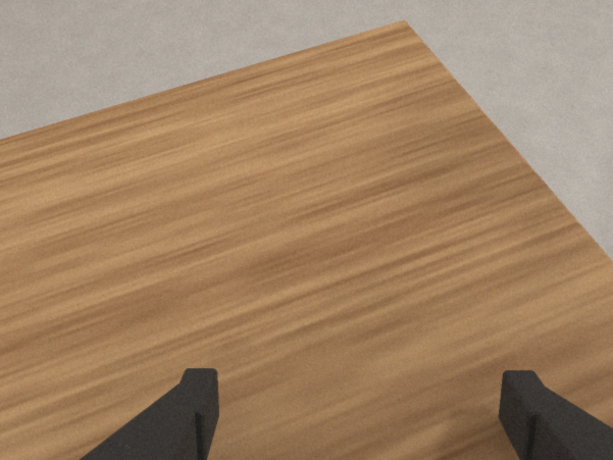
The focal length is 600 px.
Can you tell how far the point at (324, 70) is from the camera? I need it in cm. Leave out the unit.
22.0
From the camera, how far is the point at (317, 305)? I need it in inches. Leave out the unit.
6.3
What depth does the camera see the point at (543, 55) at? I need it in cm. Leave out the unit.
162.5
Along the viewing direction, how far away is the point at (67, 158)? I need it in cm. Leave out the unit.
20.2
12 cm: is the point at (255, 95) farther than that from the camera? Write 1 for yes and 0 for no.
1
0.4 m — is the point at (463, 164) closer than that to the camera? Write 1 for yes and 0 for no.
1
